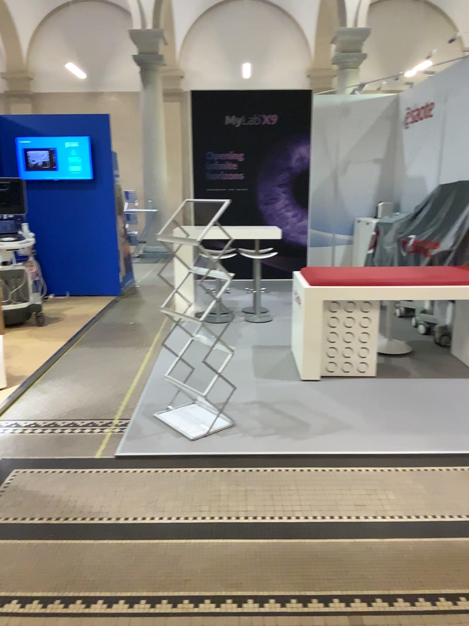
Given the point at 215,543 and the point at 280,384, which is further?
the point at 280,384

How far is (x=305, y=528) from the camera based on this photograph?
7.63 ft

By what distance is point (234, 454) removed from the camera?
298 cm

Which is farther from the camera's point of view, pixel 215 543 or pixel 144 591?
pixel 215 543

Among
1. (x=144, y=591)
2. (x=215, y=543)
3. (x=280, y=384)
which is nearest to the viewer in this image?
(x=144, y=591)

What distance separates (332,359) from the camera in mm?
4176

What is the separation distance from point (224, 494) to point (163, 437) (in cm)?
72

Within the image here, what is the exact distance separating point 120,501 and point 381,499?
50.4 inches

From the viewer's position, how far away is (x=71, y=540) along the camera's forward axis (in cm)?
225

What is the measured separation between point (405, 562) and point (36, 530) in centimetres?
159

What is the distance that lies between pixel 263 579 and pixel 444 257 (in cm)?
358

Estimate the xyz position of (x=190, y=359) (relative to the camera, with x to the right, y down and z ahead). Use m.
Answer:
(-0.31, 0.38, 3.70)

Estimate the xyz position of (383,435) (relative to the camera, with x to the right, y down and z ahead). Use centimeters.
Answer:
(92, 79, 319)

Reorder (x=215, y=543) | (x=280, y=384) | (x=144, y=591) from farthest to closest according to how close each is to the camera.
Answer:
(x=280, y=384)
(x=215, y=543)
(x=144, y=591)

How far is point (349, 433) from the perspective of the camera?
3.24 m

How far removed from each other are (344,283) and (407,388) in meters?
0.93

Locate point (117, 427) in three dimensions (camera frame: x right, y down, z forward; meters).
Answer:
(-0.75, 0.78, 3.33)

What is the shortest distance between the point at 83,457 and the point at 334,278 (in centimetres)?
227

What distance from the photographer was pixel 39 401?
3742 mm

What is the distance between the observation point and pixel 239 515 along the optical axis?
7.91 ft

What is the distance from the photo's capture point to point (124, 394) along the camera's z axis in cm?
387

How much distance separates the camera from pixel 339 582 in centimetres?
201
